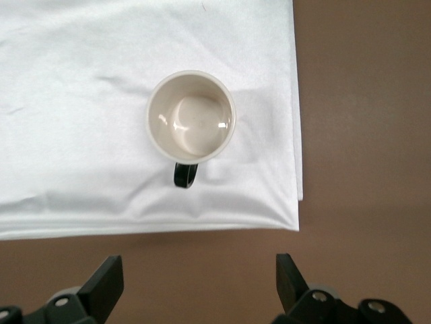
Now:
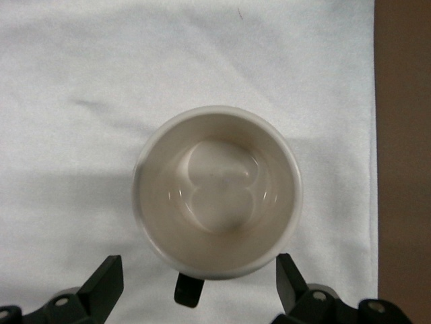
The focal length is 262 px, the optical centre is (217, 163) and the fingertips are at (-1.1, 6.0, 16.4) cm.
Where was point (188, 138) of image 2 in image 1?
[175, 94]
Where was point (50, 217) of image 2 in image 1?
[93, 155]
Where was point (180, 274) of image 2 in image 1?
[176, 163]
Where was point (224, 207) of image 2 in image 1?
[204, 138]
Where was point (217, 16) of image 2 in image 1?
[189, 10]
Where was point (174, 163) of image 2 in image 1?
[169, 112]
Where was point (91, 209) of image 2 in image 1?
[119, 148]
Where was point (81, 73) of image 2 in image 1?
[101, 58]
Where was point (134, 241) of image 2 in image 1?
[148, 167]
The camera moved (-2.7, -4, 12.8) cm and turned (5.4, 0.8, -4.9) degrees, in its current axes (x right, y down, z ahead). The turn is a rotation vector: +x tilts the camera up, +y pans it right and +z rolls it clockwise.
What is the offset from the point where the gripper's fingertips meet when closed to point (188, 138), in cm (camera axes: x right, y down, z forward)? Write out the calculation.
Match in image 1: (175, 94)
Lens distortion: small
Corrected for the turn = (175, 94) rotated by (-5.4, -0.8, 4.9) degrees = (177, 116)
Parallax in y = 116 - 138 = -22 px
Pixels from centre = 116 - 163 = -47 px
Depth = (focal length * move down - pixels from centre * move ahead) / parallax = (262 * (-4) - (-47) * 12.8) / (-22) = (-1048 - (-601.6)) / (-22) = -446.4 / (-22) = 20.3 cm
Right of the camera = (x - centre x) * depth / focal length = (188 - 217) * 20.3 / 262 = -2.2 cm
Down from the camera = (y - centre y) * depth / focal length = (138 - 163) * 20.3 / 262 = -1.9 cm
From the fingertips = (right, down, depth) - fingertips = (-2.2, -1.9, 20.3) - (-1.1, 6.0, 16.4) = (-1.1, -7.9, 3.9) cm
Is that point where the fingertips would close? no
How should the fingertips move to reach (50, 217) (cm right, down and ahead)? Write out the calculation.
Match in image 1: (93, 155)
Lens distortion: small
Corrected for the turn = (93, 155) rotated by (-5.4, -0.8, 4.9) degrees = (89, 169)
Parallax in y = 169 - 217 = -48 px
Pixels from centre = 169 - 163 = 6 px
Depth = (focal length * move down - pixels from centre * move ahead) / parallax = (262 * (-4) - 6 * 12.8) / (-48) = (-1048 - 76.8) / (-48) = -1124.8 / (-48) = 23.4 cm
Right of the camera: about -15.0 cm
Down from the camera: about 5.0 cm
From the fingertips = (right, down, depth) - fingertips = (-15.0, 5.0, 23.4) - (-1.1, 6.0, 16.4) = (-13.9, -1.0, 7.0) cm
Is that point where the fingertips would close? no
